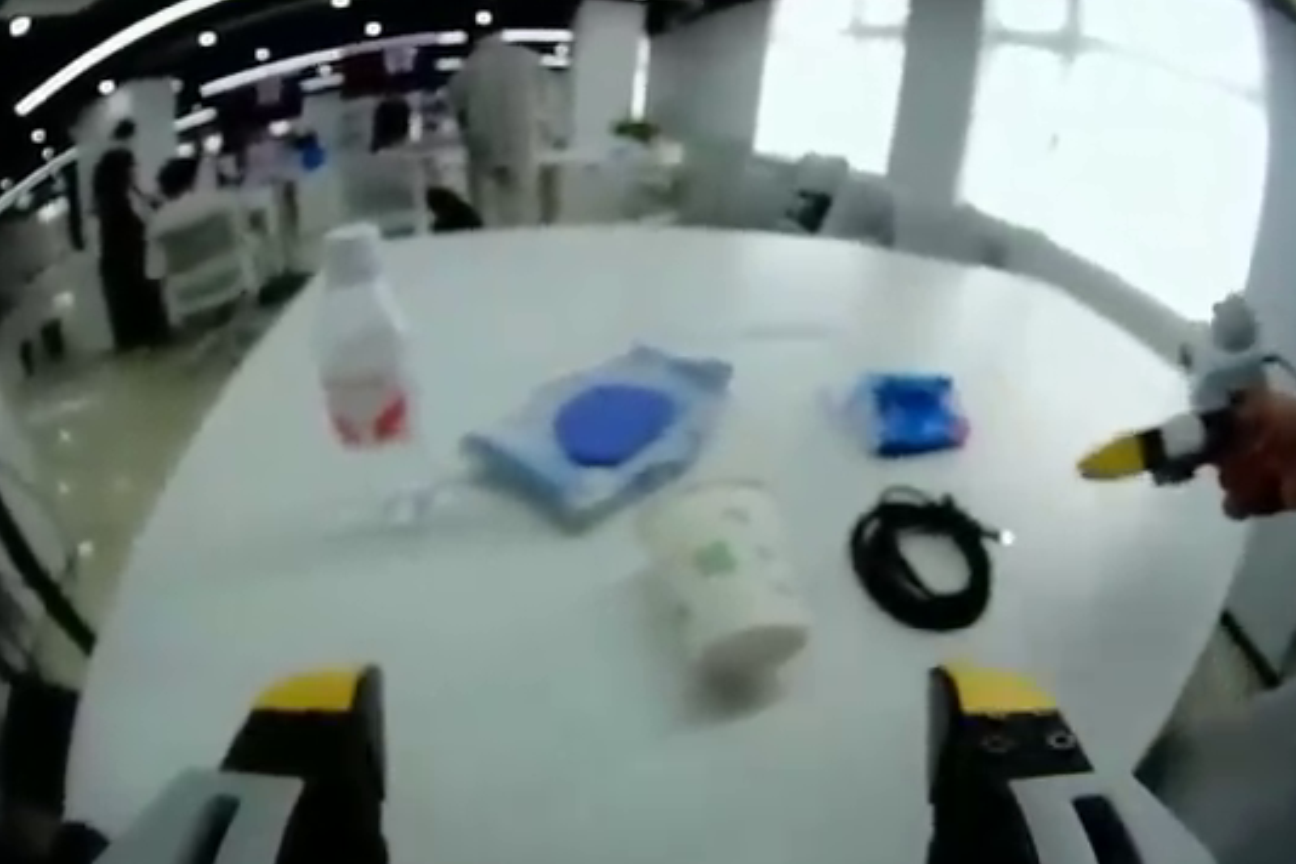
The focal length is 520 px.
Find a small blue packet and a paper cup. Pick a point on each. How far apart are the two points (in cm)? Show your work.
Small blue packet: pixel (906, 413), depth ≈ 42.2 cm
Paper cup: pixel (712, 535), depth ≈ 23.1 cm
Difference in the image plane ≈ 21.6 cm
Depth difference = 42.2 - 23.1 = 19.1 cm
Total distance = √(difference in the image plane² + depth difference²) = √(21.6² + 19.1²) = 28.8 cm
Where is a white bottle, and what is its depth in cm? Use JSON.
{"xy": [362, 328], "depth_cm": 22.1}
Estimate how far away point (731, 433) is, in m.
0.407
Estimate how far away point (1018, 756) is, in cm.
6.2
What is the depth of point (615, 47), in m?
4.167
